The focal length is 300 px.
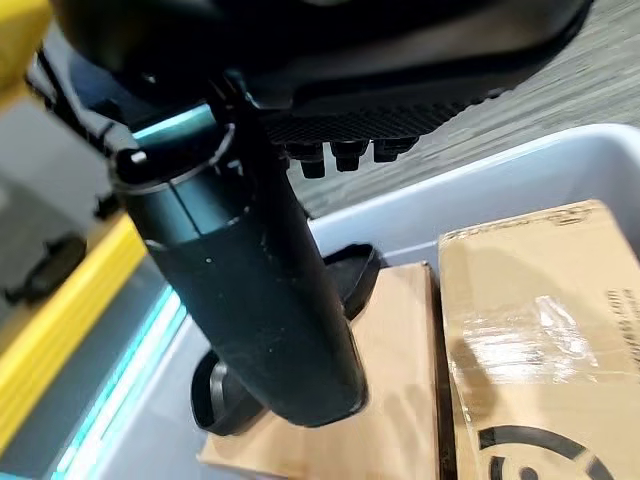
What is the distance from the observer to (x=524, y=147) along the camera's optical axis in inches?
11.74

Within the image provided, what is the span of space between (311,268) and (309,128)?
0.107ft

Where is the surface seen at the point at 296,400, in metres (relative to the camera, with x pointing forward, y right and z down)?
(0.083, -0.006, 0.041)

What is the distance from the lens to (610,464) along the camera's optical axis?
6.28 inches

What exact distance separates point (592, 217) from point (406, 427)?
235 millimetres

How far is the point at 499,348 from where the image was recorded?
0.23 meters

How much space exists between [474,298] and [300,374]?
0.757ft

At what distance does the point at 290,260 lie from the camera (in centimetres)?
6.4

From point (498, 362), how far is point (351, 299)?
0.17 metres

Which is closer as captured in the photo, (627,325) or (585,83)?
(627,325)

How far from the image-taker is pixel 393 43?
44 millimetres

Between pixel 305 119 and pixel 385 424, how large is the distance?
0.29 m

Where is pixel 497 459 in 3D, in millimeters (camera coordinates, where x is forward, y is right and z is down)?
(189, 112, 133)

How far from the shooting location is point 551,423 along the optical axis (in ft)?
0.61

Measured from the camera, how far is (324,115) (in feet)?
0.20

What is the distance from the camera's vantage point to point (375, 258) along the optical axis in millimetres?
394

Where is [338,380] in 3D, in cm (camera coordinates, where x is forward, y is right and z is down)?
(8.3, 0.5, 3.6)

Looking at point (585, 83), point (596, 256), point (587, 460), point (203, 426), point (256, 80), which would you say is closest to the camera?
point (256, 80)

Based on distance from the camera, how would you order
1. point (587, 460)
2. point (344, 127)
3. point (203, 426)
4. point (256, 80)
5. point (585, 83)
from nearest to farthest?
1. point (256, 80)
2. point (344, 127)
3. point (587, 460)
4. point (203, 426)
5. point (585, 83)

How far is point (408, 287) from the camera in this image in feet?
1.18

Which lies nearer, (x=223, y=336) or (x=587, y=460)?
(x=223, y=336)

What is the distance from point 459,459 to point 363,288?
198 millimetres

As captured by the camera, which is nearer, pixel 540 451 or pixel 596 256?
pixel 540 451
